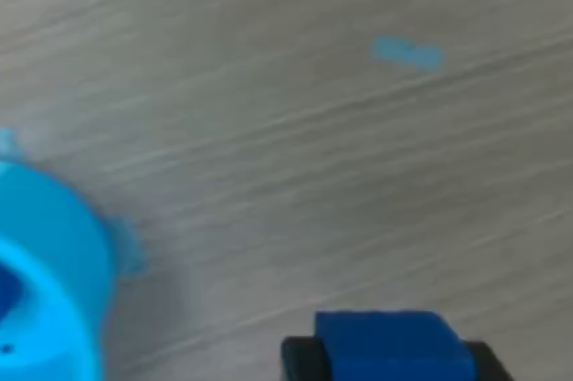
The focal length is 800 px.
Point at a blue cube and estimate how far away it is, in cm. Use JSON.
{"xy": [403, 368], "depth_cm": 13.7}
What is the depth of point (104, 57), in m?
0.284
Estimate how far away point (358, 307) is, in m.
0.305
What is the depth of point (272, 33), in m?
0.279
